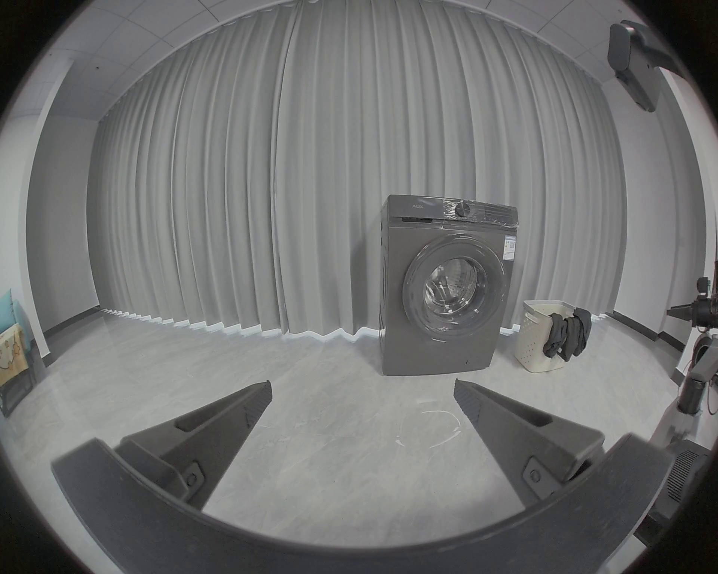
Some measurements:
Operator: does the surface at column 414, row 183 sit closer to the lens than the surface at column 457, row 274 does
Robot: no
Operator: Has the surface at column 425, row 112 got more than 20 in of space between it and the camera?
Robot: yes
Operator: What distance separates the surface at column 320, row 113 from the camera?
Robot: 36.4 in
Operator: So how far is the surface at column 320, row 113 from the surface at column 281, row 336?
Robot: 59.1 in
